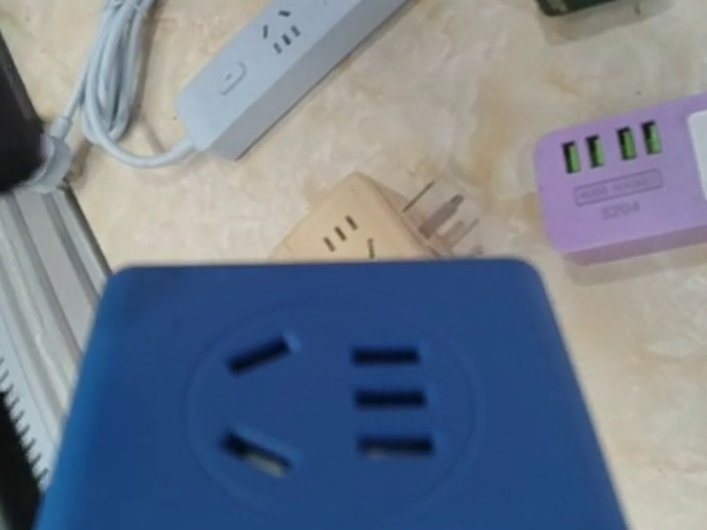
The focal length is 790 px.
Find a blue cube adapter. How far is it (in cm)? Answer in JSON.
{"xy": [345, 429], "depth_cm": 7.9}
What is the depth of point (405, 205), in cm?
32.9
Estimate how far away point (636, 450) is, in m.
0.283
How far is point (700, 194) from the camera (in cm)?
26.3
